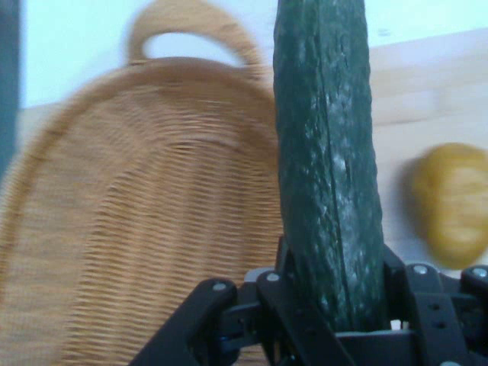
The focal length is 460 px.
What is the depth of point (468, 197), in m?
0.329
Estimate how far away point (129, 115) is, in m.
0.386
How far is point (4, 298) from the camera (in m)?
0.364
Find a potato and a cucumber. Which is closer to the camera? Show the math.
Potato: pixel (452, 204), depth ≈ 33.0 cm
Cucumber: pixel (328, 175), depth ≈ 14.1 cm
Comparison: 14.1 < 33.0
Closer: cucumber
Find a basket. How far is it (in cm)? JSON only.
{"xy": [136, 252], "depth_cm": 39.4}
